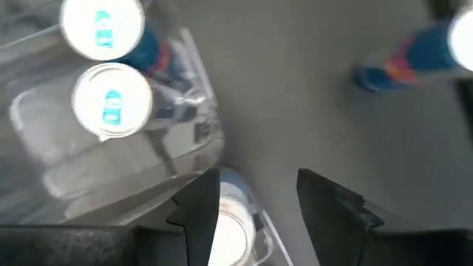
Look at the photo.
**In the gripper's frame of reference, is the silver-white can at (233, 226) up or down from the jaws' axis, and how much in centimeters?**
Down 7.9 centimetres

